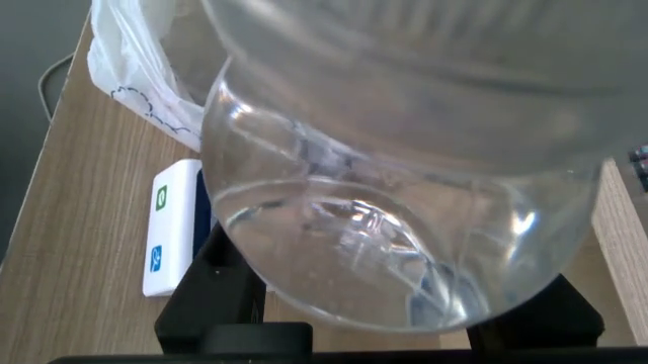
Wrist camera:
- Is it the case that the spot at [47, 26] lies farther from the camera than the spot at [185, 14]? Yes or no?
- yes
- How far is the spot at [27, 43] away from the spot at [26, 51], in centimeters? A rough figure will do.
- 2 centimeters
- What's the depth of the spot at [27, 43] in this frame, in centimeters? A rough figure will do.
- 75 centimeters
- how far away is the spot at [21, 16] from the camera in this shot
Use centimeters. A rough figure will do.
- 76 centimeters
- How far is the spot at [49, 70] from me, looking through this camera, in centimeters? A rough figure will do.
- 75 centimeters
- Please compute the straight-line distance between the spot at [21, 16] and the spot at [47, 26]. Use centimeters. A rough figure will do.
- 4 centimeters
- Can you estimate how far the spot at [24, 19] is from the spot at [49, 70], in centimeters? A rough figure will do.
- 13 centimeters
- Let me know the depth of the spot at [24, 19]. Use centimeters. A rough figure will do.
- 76 centimeters
